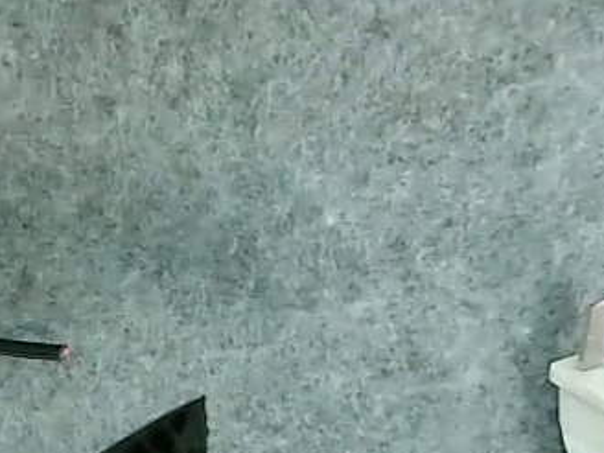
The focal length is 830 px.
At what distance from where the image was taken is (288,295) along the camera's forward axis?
0.597 ft

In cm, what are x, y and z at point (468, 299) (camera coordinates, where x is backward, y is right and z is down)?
(-18.0, 3.6, 1.6)

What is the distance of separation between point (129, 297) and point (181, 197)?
2.6 cm

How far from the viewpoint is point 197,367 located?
18.6 centimetres

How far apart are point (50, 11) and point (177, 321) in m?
0.070

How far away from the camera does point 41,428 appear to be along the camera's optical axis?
192 millimetres

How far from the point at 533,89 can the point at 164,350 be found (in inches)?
3.76

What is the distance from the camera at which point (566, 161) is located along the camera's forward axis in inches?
6.82

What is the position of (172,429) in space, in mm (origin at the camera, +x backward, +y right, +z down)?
(-116, -19, 29)

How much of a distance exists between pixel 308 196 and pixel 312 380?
42 mm

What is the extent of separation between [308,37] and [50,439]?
10.9cm

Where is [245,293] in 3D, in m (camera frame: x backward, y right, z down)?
(-0.182, -0.012, 0.015)

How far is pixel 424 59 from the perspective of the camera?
0.561 feet

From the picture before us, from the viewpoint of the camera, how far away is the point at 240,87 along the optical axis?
0.571ft

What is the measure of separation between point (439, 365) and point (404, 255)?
0.026 metres

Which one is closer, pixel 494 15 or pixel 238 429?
pixel 494 15

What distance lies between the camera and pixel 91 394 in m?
0.189

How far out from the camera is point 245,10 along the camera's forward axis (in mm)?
171

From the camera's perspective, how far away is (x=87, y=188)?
0.591 feet
